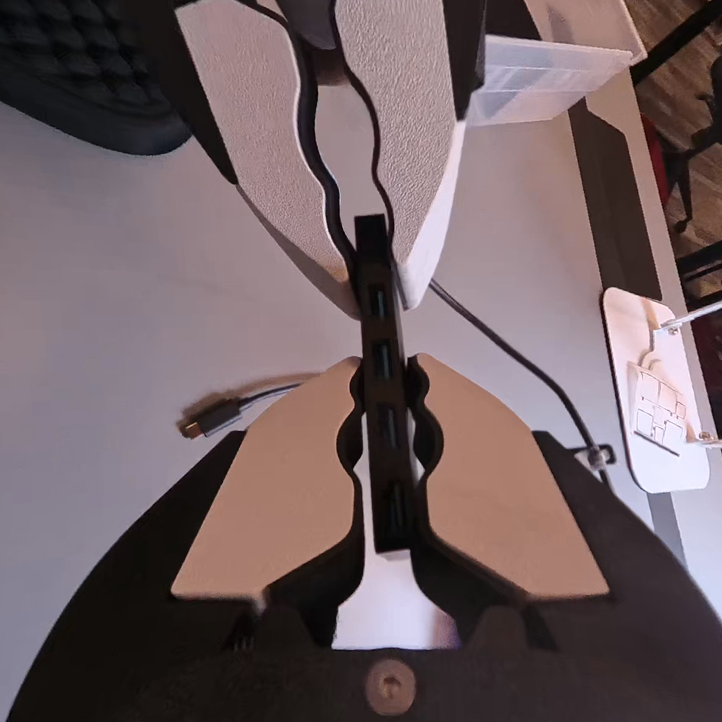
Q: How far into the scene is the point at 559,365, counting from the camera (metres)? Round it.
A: 0.40m
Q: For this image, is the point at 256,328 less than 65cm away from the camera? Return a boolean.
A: true
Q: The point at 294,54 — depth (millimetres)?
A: 117mm
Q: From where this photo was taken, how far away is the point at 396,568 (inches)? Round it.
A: 10in
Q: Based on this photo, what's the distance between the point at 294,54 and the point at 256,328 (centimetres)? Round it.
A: 17cm
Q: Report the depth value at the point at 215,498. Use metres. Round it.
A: 0.08m
